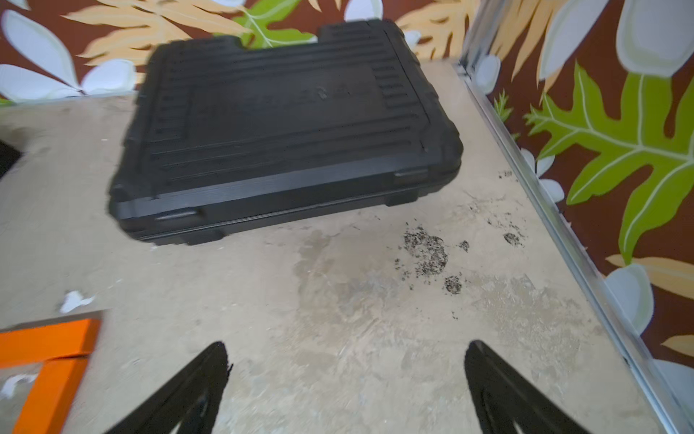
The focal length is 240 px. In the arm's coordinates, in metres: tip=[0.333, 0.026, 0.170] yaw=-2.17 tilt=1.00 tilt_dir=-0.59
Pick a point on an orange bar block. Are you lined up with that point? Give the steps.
Orange bar block: pixel (68, 339)
Going straight down, the gripper lands at: (347, 364)
Error right in the image ≈ -0.262 m
Error up in the image ≈ 0.016 m
Image right, in the arm's axes = (cos(yaw), sin(yaw)) = (cos(-2.17), sin(-2.17)) = (-0.564, -0.826)
Image up, in the arm's axes = (-sin(yaw), cos(yaw)) = (0.826, -0.564)
Move = error right × image right + error up × image up = -0.262 × (-0.564, -0.826) + 0.016 × (0.826, -0.564) = (0.161, 0.207) m
New position = tip + move = (0.333, 0.026) + (0.161, 0.207) = (0.494, 0.233) m
Length of the move = √(0.161² + 0.207²) = 0.262 m
Lined up (within 0.02 m)? 0.262 ≥ 0.02, so no
